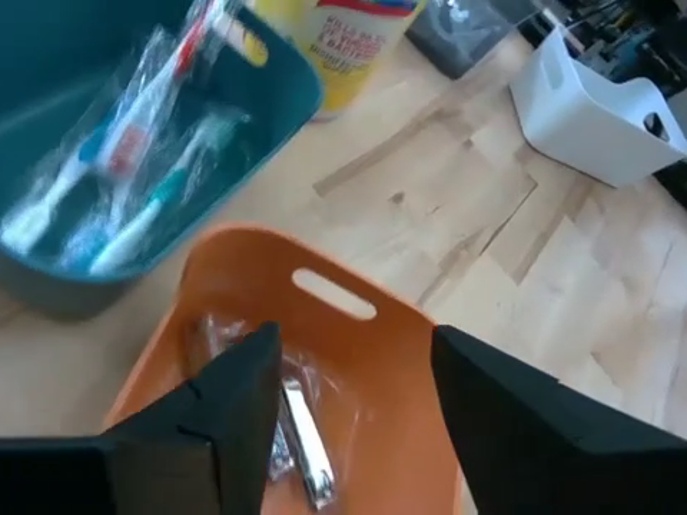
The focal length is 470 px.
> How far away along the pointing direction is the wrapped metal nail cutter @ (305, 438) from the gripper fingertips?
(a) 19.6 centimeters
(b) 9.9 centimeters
(b)
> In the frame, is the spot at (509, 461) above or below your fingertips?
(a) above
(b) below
(b)
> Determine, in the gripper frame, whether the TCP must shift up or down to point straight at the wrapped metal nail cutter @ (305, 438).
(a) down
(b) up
(a)
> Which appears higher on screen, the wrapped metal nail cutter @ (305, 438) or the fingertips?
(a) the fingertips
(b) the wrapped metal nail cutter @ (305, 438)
(a)
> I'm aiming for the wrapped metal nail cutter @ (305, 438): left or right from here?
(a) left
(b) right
(a)
